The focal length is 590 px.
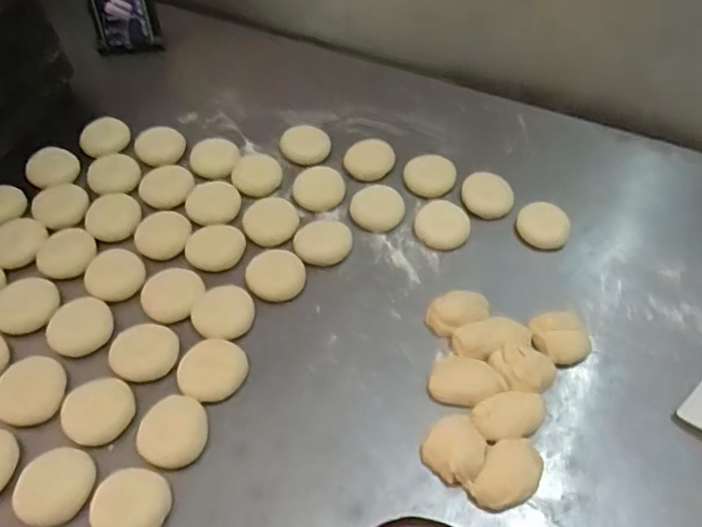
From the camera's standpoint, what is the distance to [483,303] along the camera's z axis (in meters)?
0.64

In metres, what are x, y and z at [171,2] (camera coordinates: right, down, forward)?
(-0.302, -0.439, 1.011)

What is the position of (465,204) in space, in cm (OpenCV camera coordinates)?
(14.6, -7.5, 74.7)

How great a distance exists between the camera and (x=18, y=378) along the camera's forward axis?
60.2 cm

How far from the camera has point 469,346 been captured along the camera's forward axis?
2.018ft

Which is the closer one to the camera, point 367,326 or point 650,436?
point 650,436

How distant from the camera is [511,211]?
0.75m

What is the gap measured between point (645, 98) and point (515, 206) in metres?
0.28

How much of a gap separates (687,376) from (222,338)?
0.49 metres

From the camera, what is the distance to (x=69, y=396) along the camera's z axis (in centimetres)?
59.0

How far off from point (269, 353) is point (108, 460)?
0.18 m

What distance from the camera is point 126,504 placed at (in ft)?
1.74

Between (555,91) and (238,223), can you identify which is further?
(555,91)

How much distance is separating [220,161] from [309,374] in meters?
0.34

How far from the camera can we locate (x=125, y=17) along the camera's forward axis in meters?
0.92

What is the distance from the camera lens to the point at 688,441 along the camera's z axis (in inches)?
22.19

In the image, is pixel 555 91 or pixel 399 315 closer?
pixel 399 315

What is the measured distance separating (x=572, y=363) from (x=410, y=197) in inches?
11.41

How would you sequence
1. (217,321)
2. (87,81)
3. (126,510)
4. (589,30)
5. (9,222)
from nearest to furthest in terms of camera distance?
(126,510)
(217,321)
(9,222)
(589,30)
(87,81)

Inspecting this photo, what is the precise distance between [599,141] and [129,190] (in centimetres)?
63.5

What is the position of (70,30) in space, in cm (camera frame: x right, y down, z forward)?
(-56.1, -46.6, 121.3)

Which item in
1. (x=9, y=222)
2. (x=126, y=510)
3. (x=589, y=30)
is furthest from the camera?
(x=589, y=30)

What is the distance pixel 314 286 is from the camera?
683mm
